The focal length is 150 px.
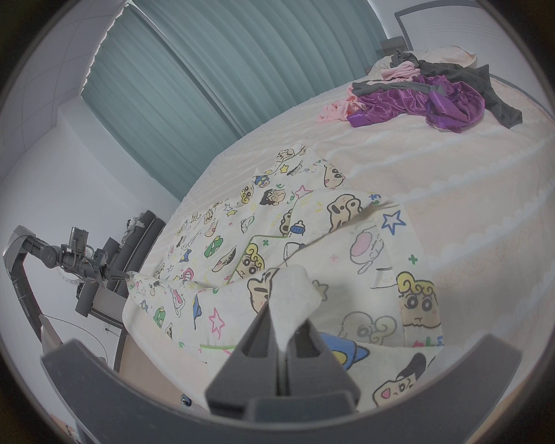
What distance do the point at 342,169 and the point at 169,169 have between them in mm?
2437

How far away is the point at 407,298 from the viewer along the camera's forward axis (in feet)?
0.27

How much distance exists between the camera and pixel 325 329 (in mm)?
103

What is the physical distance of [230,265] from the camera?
0.20m

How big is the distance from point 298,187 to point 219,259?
0.547ft

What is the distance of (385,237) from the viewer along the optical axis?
0.395 ft

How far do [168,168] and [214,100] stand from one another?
123.6cm

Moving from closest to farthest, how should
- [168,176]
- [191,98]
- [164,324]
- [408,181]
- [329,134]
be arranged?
[408,181]
[164,324]
[329,134]
[191,98]
[168,176]

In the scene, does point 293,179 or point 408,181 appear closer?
point 408,181

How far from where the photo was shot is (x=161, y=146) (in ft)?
5.09

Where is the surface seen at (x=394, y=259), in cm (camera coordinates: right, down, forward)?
(9.8, 3.1, 10.4)

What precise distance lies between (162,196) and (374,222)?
8.936 ft

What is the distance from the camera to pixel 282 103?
1.20 metres

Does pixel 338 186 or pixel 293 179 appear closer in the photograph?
pixel 338 186

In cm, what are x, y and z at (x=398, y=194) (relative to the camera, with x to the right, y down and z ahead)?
(13.9, -3.1, 14.2)

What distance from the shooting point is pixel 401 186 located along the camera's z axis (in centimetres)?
14.5

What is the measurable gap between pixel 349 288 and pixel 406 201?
0.373ft

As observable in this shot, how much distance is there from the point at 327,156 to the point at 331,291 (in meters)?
0.23

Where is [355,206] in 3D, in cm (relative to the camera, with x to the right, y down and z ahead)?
(7.9, -1.6, 14.2)

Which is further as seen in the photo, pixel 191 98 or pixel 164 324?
pixel 191 98

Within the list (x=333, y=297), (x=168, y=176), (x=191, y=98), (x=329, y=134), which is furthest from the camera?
(x=168, y=176)

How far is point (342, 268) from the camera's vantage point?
132mm

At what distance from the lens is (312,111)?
58.0cm
